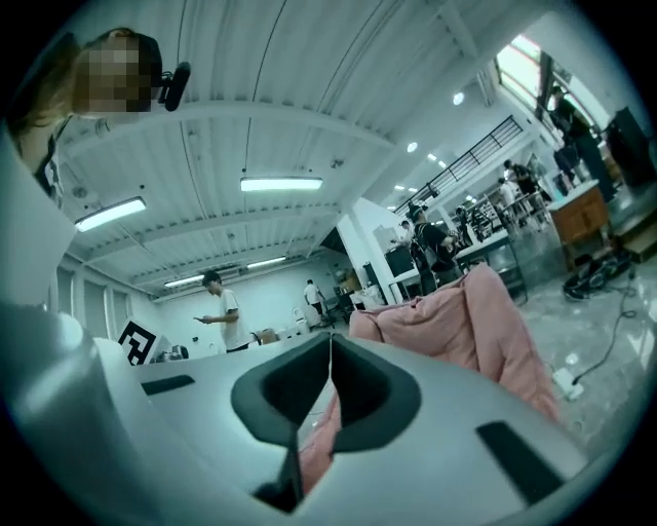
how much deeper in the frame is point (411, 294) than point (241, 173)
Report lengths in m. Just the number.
0.73
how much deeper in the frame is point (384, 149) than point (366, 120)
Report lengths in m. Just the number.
0.53
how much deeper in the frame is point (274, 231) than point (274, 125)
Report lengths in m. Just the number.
2.31
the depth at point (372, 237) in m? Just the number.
3.14
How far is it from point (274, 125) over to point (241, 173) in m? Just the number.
0.78
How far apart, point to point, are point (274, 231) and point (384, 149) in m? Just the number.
2.94
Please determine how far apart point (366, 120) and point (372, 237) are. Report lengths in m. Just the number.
2.09
